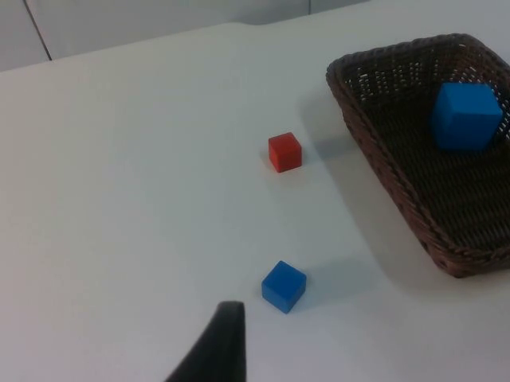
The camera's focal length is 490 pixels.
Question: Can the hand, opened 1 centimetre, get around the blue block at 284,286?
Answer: no

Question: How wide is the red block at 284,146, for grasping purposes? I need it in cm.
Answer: From the image, the width of the red block at 284,146 is estimated at 3.6 centimetres.

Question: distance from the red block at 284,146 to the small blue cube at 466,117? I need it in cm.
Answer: The distance from the red block at 284,146 to the small blue cube at 466,117 is 18.4 centimetres.

